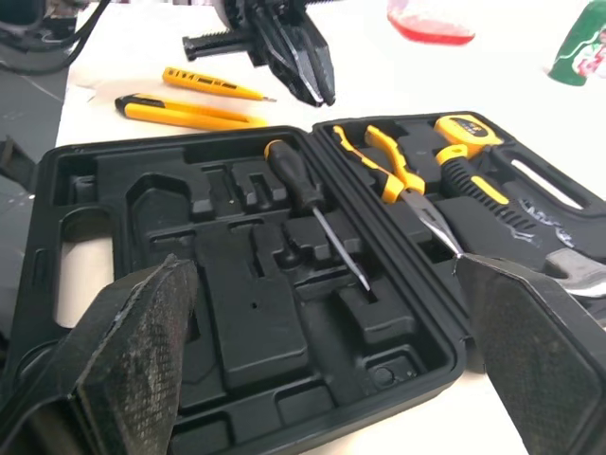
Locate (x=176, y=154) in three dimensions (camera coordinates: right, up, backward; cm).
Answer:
(-9.1, 5.5, -27.4)

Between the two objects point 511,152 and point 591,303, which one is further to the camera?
point 511,152

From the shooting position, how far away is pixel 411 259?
21.5 centimetres

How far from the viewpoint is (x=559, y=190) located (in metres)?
0.313

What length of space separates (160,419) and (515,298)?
2.90 inches

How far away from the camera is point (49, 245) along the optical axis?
19.0 cm

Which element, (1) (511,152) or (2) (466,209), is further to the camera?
(1) (511,152)

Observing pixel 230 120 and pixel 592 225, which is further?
pixel 230 120

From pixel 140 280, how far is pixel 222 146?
0.733ft

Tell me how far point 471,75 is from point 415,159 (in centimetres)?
34.4

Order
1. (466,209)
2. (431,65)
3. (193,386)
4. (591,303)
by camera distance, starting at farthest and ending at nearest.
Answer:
(431,65), (466,209), (591,303), (193,386)

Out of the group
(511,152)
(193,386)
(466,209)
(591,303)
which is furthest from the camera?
(511,152)

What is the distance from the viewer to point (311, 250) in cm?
21.8

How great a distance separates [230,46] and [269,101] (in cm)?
15.4

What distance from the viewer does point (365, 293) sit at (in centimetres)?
20.2

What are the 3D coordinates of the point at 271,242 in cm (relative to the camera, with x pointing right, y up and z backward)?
(-1.7, -0.8, -22.1)

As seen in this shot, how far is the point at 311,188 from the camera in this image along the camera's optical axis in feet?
0.839

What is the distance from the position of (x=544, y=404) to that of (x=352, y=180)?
8.26 inches

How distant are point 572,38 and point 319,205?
1.893 ft

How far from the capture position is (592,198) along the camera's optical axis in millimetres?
294

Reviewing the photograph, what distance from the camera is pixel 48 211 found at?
0.684 feet

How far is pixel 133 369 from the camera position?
0.061 metres

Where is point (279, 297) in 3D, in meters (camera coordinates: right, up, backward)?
(-0.011, -0.036, -0.193)
